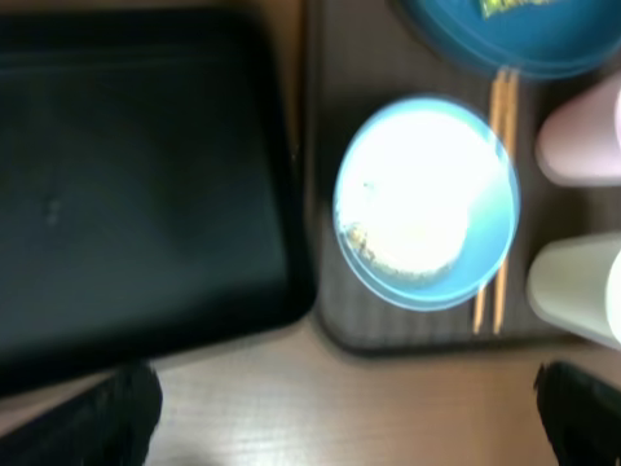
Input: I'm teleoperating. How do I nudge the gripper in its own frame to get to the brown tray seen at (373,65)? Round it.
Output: 2cm right, 5cm up, 25cm forward
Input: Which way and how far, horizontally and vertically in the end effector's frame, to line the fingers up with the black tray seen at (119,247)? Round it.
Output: 13cm left, 4cm down
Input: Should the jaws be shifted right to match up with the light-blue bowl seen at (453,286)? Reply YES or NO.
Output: YES
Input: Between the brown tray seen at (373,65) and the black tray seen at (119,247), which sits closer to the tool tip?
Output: the black tray
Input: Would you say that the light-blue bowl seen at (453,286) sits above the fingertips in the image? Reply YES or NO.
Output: YES
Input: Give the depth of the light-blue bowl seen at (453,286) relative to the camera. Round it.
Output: 27cm
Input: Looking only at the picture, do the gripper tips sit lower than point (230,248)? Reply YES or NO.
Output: YES
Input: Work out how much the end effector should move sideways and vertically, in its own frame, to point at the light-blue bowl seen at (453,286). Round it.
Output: 7cm right, 8cm down
